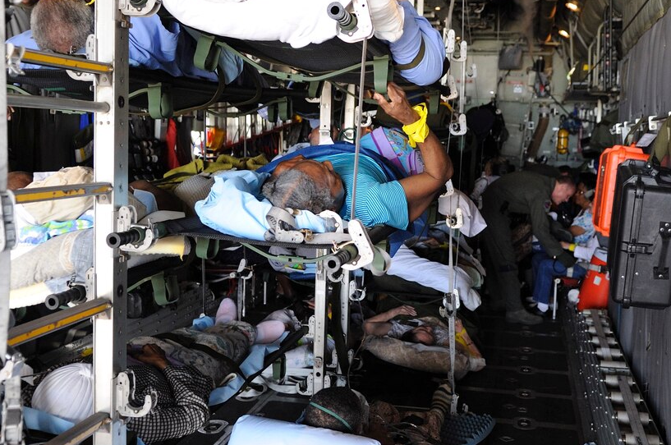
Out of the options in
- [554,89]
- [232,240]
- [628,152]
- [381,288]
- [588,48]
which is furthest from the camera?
[554,89]

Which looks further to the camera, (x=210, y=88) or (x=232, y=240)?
(x=210, y=88)

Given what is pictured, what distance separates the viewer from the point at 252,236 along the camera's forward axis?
286 centimetres

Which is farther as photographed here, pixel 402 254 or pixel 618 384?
pixel 402 254

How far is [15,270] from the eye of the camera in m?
3.38

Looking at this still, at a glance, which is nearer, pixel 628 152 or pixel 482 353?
pixel 628 152

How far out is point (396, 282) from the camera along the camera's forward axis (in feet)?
21.1

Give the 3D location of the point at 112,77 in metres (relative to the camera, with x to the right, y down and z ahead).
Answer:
(-0.86, -0.56, 2.60)

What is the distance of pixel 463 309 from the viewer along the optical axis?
23.3ft

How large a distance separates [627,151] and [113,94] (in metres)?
3.55

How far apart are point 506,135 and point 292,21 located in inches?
459

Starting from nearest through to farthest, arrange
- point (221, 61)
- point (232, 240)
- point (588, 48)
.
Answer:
point (232, 240), point (221, 61), point (588, 48)

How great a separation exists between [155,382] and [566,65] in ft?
39.2

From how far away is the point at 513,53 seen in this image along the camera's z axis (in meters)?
13.5

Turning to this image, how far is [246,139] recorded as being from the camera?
27.2ft

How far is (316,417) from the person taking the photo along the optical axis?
10.6ft

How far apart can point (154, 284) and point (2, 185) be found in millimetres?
1922

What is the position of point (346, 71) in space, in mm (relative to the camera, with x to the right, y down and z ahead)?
(47, -662, 2882)

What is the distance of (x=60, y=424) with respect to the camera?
3250 mm

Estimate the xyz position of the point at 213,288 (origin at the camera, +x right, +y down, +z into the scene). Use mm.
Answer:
(-1186, 640, 6582)

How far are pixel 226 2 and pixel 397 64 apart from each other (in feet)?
2.90

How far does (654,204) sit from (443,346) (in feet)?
9.05

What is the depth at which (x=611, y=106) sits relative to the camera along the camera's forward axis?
30.9 ft
